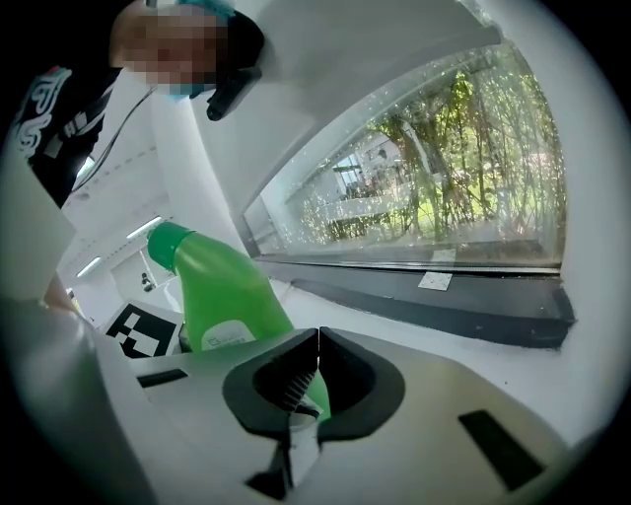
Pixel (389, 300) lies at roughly 20 cm from the camera.
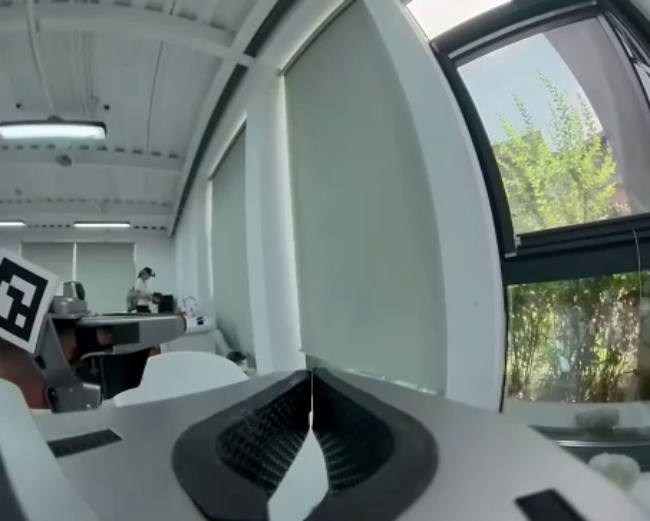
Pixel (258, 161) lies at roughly 112 cm from the camera.
